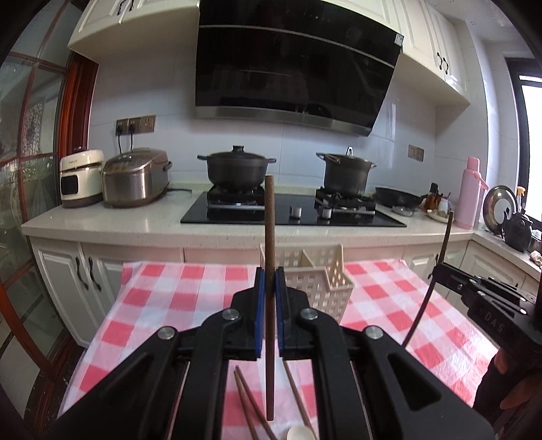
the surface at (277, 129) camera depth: 100.8 cm
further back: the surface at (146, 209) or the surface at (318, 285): the surface at (146, 209)
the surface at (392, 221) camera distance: 73.2 cm
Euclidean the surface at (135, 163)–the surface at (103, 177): 14.9 cm
